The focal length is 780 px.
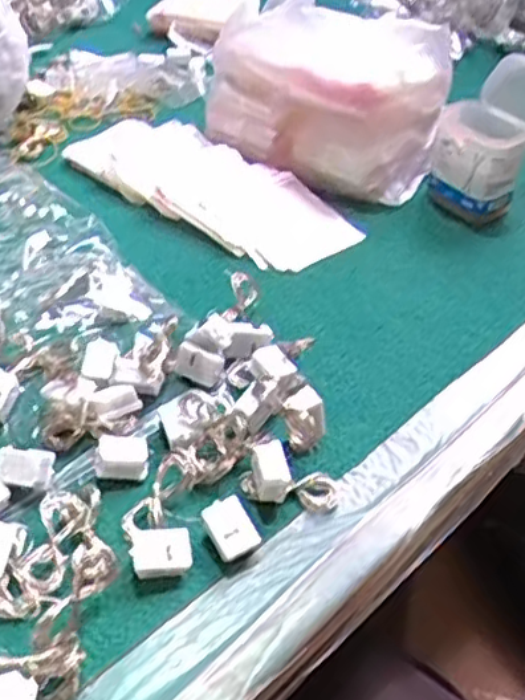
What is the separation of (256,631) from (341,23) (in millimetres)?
436

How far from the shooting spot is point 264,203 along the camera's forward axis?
23.42 inches

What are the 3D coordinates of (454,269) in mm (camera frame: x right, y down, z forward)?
(137, -58, 563)

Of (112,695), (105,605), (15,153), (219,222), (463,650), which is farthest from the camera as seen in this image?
(463,650)

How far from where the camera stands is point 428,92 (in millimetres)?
607

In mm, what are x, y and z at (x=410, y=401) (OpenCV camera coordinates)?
(87, 30, 464)

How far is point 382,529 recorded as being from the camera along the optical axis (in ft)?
1.30

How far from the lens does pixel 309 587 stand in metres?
0.37

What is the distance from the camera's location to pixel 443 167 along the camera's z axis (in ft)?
1.97

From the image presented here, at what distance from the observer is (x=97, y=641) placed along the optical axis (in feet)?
1.14

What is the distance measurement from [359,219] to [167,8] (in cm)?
42.0

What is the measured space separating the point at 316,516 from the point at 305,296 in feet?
0.59

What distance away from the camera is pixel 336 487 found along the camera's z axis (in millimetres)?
410

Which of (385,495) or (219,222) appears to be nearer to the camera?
(385,495)

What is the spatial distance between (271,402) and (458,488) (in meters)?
0.11

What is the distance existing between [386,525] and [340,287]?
0.640 feet

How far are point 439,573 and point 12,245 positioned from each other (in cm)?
50.7

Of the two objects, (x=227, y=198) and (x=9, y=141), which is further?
(x=9, y=141)

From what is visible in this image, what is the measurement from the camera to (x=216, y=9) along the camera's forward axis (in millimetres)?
843

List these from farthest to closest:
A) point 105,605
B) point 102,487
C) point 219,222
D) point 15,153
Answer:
point 15,153 > point 219,222 > point 102,487 > point 105,605

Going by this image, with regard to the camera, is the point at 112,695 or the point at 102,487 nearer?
the point at 112,695

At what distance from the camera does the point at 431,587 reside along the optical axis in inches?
30.08

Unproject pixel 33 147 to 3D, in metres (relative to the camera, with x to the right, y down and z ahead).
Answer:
(-0.199, -0.176, 0.668)
